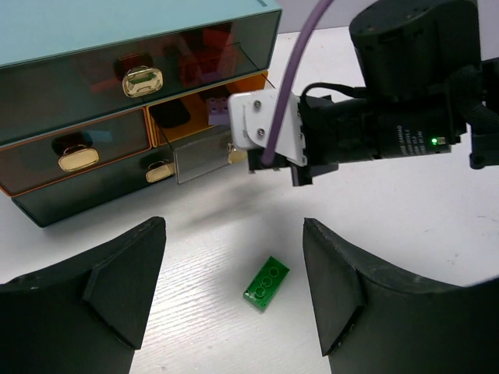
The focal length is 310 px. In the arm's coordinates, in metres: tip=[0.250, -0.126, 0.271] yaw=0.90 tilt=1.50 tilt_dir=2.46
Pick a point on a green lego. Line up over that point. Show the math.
Green lego: at (262, 288)
Spot straight below the gripper: (206, 329)
Error right in the image ≈ 0.066 m
Error up in the image ≈ 0.049 m
Image right, in the arm's axes = (cos(yaw), sin(yaw)) = (cos(0.90), sin(0.90)) = (0.622, 0.783)
Image up, in the arm's axes = (-sin(yaw), cos(yaw)) = (-0.783, 0.622)
Move = error right · image right + error up · image up = 0.066 · (0.622, 0.783) + 0.049 · (-0.783, 0.622) = (0.003, 0.082) m
Goal = tip + move = (0.250, -0.126) + (0.003, 0.082) = (0.253, -0.044) m
Distance to move = √(0.003² + 0.082²) = 0.082 m
Lined up to begin with (within 0.02 m)? 0.082 ≥ 0.02, so no
